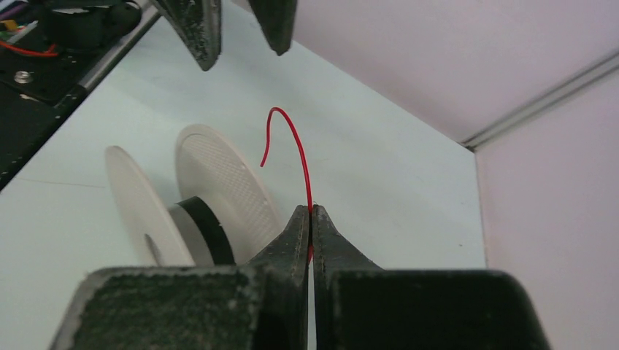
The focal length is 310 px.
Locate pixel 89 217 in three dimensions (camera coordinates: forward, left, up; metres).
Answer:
(0.327, 0.234, -0.043)

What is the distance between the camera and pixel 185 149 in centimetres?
29.7

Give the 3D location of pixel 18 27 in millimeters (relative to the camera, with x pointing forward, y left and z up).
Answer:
(373, 351, 178)

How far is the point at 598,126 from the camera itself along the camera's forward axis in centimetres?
55.2

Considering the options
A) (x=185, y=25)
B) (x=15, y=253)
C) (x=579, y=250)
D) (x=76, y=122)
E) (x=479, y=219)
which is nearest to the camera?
(x=185, y=25)

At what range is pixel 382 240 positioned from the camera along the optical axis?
0.507 meters

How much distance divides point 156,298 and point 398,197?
0.563 meters

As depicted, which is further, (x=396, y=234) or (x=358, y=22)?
(x=358, y=22)

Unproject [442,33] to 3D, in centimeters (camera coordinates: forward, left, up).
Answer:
(60.5, -25.4, 27.7)

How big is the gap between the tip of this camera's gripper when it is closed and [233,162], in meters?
0.103

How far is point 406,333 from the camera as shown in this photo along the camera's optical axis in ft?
0.099

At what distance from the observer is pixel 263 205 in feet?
0.720

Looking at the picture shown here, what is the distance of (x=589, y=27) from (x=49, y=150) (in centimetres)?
82.8

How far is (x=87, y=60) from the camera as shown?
1.277ft

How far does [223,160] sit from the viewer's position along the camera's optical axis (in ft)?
0.794

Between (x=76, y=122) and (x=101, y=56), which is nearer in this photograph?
(x=76, y=122)

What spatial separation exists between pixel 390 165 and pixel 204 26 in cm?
49.1

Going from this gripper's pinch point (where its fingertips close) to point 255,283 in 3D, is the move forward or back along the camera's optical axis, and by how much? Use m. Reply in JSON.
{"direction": "back", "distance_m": 0.116}

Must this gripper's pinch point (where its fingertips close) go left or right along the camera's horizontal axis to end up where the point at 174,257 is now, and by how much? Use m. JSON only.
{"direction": "left", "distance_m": 0.084}

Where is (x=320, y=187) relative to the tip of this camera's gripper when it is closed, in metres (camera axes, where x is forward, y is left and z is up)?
(0.341, -0.014, -0.001)

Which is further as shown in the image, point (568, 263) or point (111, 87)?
point (568, 263)

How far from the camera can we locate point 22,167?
1.057 feet

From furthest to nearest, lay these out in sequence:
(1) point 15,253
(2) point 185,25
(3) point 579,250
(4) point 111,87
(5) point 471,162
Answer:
1. (5) point 471,162
2. (3) point 579,250
3. (4) point 111,87
4. (1) point 15,253
5. (2) point 185,25

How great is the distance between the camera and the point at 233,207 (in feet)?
0.832

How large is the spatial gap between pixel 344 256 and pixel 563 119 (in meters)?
0.733

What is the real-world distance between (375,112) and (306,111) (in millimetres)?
168

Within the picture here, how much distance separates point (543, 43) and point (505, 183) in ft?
0.917
